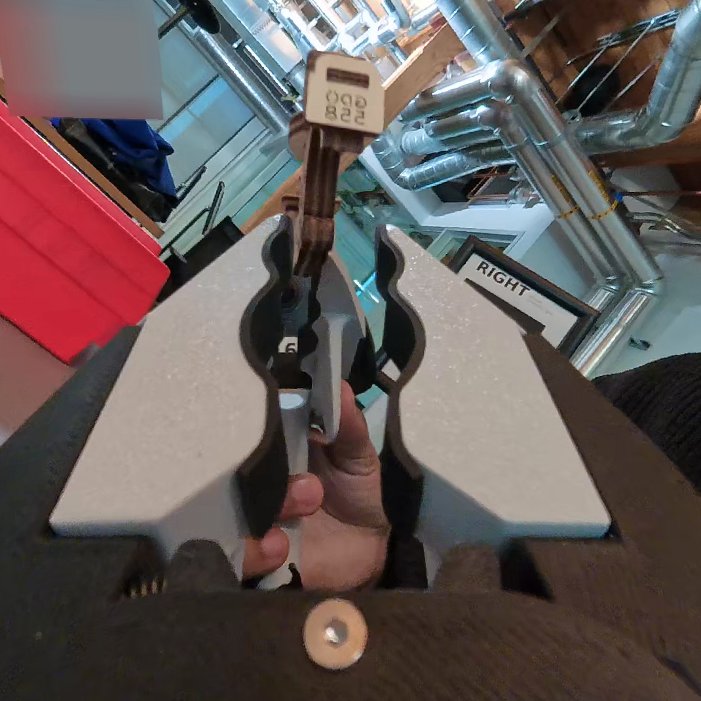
The range from the camera to the point at (82,152) is 60 inches.
Depth-wise, of the point at (99,420) and the point at (445,127), the nearer is the point at (99,420).
The distance from the camera to the point at (430,491) comes out to 3 inches.
